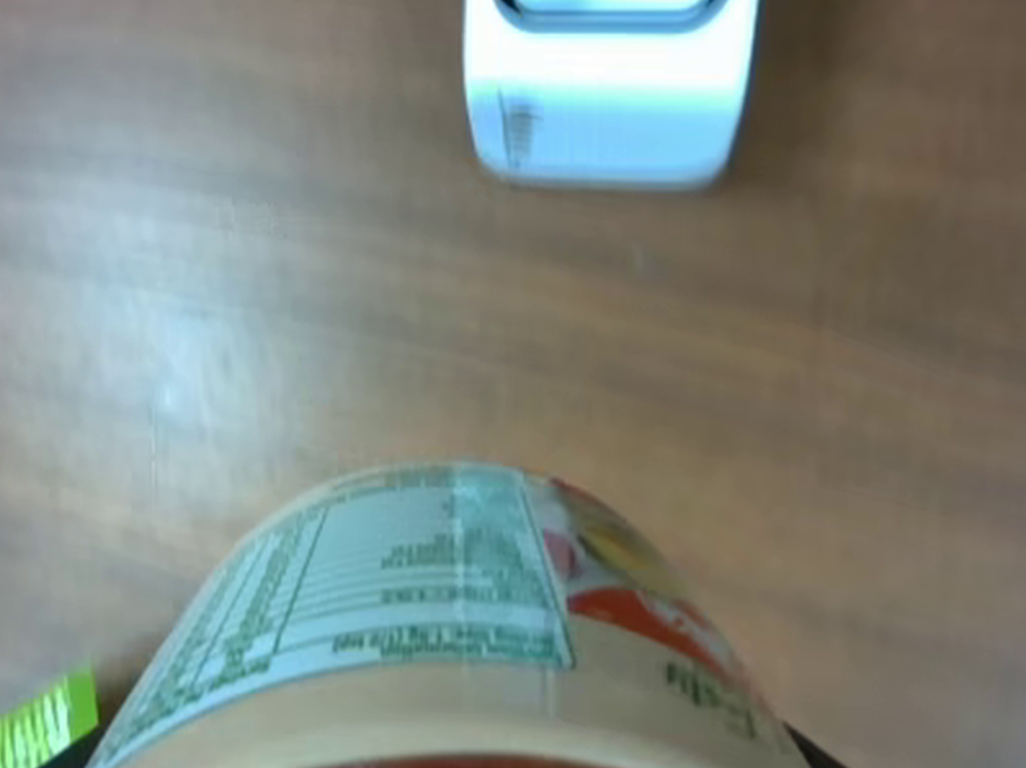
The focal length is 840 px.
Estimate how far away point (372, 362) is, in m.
0.33
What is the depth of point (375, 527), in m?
0.09
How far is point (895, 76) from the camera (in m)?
0.30
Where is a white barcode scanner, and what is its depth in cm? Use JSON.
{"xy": [607, 70], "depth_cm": 25.9}
